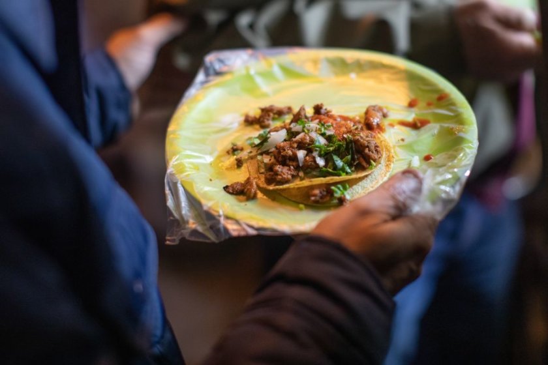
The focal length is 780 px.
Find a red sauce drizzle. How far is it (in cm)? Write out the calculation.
Position in the image: (415, 123)
Opposite edges: (398, 124), (430, 122)
Span in the image = √((430 − 398)² + (124 − 122)²) = 32 px
True span ≈ 2.5 cm
Distance = focal length × true span ÷ span in the image = 780 × 2.5 ÷ 32 = 60.9 cm
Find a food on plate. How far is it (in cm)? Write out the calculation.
Position in the image: (314, 154)
Opposite edges: (236, 161), (391, 148)
Span in the image = √((391 − 236)² + (161 − 148)²) = 156 px
True span ≈ 11.3 cm
Distance = focal length × true span ÷ span in the image = 780 × 11.3 ÷ 156 = 56.5 cm
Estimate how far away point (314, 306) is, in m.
0.47
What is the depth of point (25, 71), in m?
0.49
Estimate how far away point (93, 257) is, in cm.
50.8
